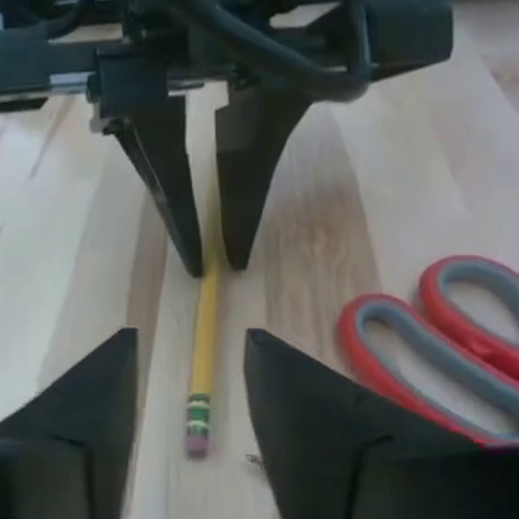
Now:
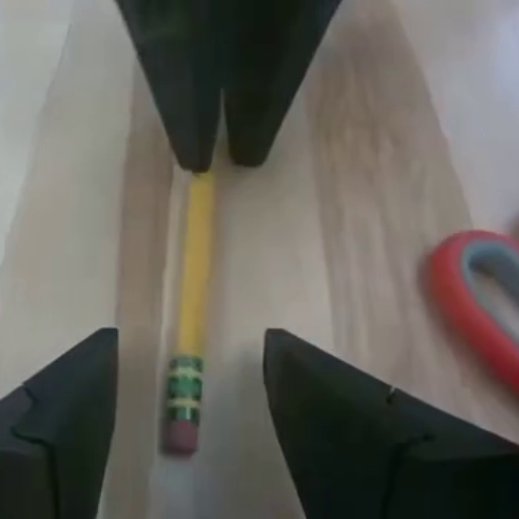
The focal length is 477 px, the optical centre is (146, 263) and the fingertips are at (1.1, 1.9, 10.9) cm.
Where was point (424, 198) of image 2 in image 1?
[345, 275]
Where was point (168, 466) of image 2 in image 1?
[189, 468]
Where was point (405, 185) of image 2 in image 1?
[332, 265]
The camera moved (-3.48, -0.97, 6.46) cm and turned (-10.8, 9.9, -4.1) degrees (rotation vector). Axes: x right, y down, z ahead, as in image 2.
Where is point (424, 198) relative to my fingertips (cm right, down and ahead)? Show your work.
In image 1: (345, 275)
Lens distortion: small
With the camera's turn undone = (345, 275) rotated by (10.8, -9.9, 4.1) degrees = (257, 197)
Disparity in x = 257 - 424 = -167 px
Pixels from centre = 257 - 146 = 111 px
Depth = (focal length * move right - pixels from centre * move ahead) / disparity = (477 * (-3.48) - 111 * 6.46) / (-167) = (-1659.96 - 717.06) / (-167) = -2377.02 / (-167) = 14.2 cm
Right of the camera = (x - centre x) * depth / focal length = (424 - 146) * 14.2 / 477 = 8.3 cm
Down from the camera = (y - centre y) * depth / focal length = (198 - 263) * 14.2 / 477 = -1.9 cm
Offset = (right, down, depth) - fingertips = (8.3, -1.9, 14.2) - (1.1, 1.9, 10.9) = (7.2, -3.8, 3.3) cm
If I closed now, would that point be between the fingertips? no
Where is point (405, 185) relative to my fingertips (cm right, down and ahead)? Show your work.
In image 1: (332, 265)
Lens distortion: small
With the camera's turn undone = (332, 265) rotated by (10.8, -9.9, 4.1) degrees = (247, 186)
Disparity in x = 247 - 405 = -158 px
Pixels from centre = 247 - 146 = 101 px
Depth = (focal length * move right - pixels from centre * move ahead) / disparity = (477 * (-3.48) - 101 * 6.46) / (-158) = (-1659.96 - 652.46) / (-158) = -2312.42 / (-158) = 14.6 cm
Right of the camera = (x - centre x) * depth / focal length = (405 - 146) * 14.6 / 477 = 7.9 cm
Down from the camera = (y - centre y) * depth / focal length = (185 - 263) * 14.6 / 477 = -2.4 cm
Offset = (right, down, depth) - fingertips = (7.9, -2.4, 14.6) - (1.1, 1.9, 10.9) = (6.8, -4.3, 3.7) cm
If I closed now, would that point be between the fingertips? no
